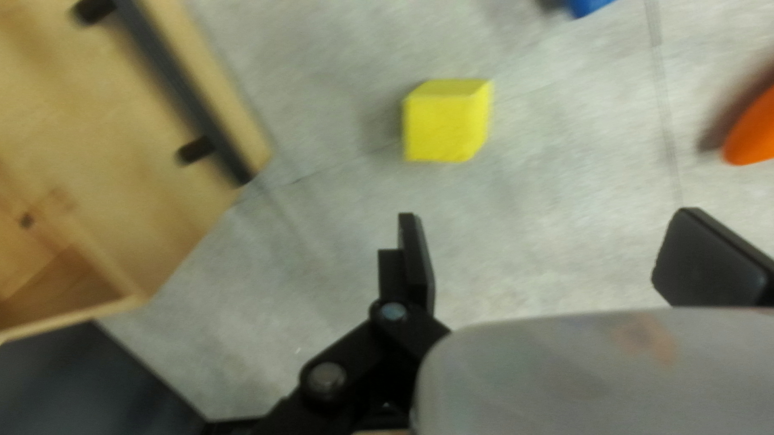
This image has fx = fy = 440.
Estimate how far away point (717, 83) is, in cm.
23.0
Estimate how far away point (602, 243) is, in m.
0.30
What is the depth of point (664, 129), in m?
0.25
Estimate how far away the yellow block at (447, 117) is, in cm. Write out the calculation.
Real size ≈ 4.8 cm
Edge pixels: (447, 79), (447, 162)
Apparent size = 162 - 79 = 83 px
Depth = focal length * real size / apparent size = 440 * 4.8 / 83 = 25.4 cm
